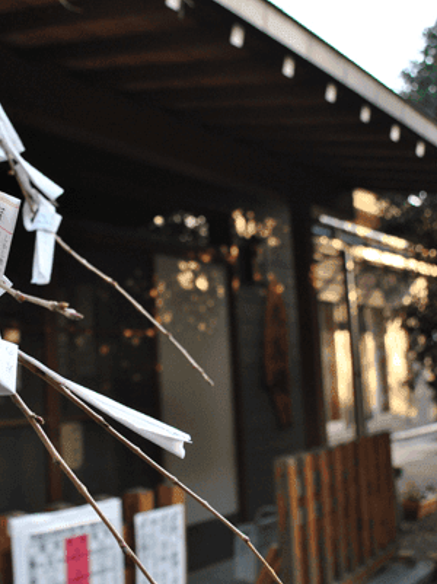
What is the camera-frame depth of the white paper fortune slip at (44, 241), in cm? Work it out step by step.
Opposite edges: (48, 201), (33, 283)
Actual size parallel to the image plane ~ 11.9 cm
Size in pixels = sqrt((48 - 33)**2 + (283 - 201)**2) = 83 px
Focal length ~ 770 px
Distance = focal length * actual size / size in pixels = 770 * 11.9 / 83 = 110.4 cm
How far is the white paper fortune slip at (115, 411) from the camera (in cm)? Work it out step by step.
Opposite edges: (19, 356), (189, 442)
Actual size parallel to the image plane ~ 16.3 cm
Size in pixels = sqrt((189 - 19)**2 + (442 - 356)**2) = 191 px
Distance = focal length * actual size / size in pixels = 770 * 16.3 / 191 = 65.7 cm
